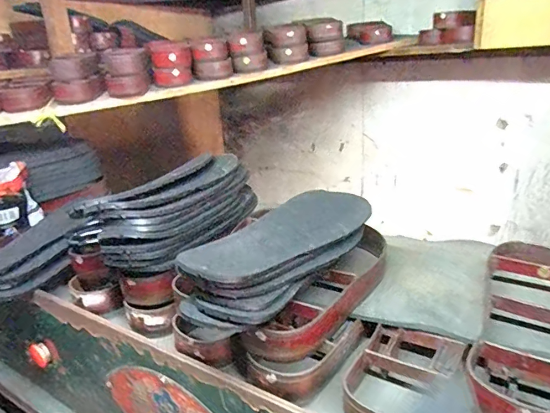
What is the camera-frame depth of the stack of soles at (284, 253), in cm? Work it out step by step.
Opposite edges: (179, 308), (371, 212)
Real span across the line of sight ≈ 26.0 cm
Apparent span = √((371 − 179)² + (308 − 212)²) = 215 px
Focal length ≈ 430 px
Distance from the camera = focal length × real span ÷ apparent span = 430 × 26.0 ÷ 215 = 52.0 cm
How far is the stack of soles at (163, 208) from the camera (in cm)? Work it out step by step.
Opposite edges: (99, 246), (251, 186)
Real span across the line of sight ≈ 23.2 cm
Apparent span = √((251 − 99)² + (246 − 186)²) = 163 px
Distance from the camera = focal length × real span ÷ apparent span = 430 × 23.2 ÷ 163 = 61.2 cm
